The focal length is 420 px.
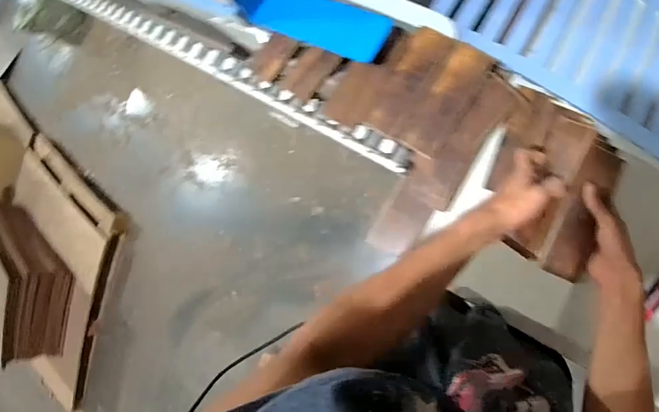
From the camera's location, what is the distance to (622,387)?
33.6 cm

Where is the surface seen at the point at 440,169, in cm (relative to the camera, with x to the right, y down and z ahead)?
(16.4, -5.4, 59.4)

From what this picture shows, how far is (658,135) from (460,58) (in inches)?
14.11

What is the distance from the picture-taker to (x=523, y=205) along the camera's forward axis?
42.9 cm

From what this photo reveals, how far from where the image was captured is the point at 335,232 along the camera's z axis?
1541 millimetres

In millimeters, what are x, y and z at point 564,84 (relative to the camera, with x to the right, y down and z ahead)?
(372, -203, 572)

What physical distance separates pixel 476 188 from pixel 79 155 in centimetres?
263.0

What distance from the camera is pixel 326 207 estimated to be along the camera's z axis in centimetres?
156.7

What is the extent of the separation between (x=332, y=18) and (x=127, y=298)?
1.702 m

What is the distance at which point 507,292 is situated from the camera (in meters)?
0.584

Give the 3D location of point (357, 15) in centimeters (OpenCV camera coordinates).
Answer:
(3.2, -28.5, 57.6)

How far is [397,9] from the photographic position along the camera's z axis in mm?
621

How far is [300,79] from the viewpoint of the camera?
67.2 centimetres

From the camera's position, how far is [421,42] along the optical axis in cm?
59.2

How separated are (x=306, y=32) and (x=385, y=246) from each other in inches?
14.79

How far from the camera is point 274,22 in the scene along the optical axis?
648 mm

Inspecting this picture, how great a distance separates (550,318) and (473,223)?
10.98 inches
